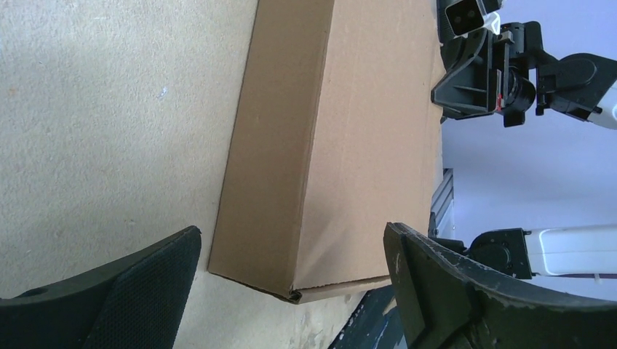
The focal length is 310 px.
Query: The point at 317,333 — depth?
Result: 27.0 cm
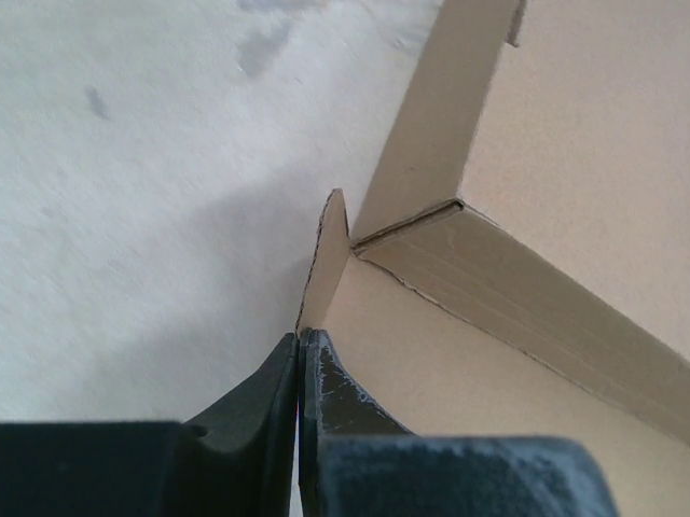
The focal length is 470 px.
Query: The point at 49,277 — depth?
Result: 13.2 cm
